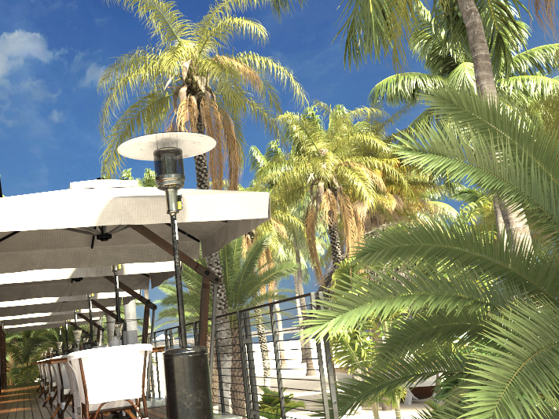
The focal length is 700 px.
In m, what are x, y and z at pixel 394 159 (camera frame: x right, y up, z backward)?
(4.80, 2.08, -29.25)

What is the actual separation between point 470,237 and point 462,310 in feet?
2.59

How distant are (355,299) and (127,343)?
7.69 feet

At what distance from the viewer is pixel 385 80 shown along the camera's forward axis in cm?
2939

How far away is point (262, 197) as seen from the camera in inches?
221

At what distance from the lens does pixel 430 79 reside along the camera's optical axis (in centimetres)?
2915

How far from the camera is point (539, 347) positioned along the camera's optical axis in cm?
352

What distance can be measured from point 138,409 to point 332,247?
1730 cm

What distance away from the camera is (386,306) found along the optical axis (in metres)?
4.58

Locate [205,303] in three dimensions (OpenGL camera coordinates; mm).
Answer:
(-685, -872, -6456)

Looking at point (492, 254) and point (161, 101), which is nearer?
point (492, 254)

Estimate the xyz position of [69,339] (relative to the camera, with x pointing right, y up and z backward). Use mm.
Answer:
(-10384, -6413, -34399)

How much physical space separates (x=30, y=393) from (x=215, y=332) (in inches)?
497

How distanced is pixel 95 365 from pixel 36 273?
3.51m

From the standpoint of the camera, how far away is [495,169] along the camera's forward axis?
450cm

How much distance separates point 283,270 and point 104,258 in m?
14.3

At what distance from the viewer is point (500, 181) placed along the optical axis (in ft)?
14.6

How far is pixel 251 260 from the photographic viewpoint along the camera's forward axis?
69.1 ft

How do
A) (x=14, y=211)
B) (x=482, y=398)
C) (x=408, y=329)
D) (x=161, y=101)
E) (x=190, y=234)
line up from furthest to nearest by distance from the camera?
(x=161, y=101) > (x=190, y=234) > (x=408, y=329) > (x=14, y=211) > (x=482, y=398)

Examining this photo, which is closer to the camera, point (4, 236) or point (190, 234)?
point (4, 236)

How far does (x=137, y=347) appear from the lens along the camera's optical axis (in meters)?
5.06

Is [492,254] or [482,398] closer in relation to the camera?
[482,398]

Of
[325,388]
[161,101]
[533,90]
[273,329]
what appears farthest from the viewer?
[533,90]
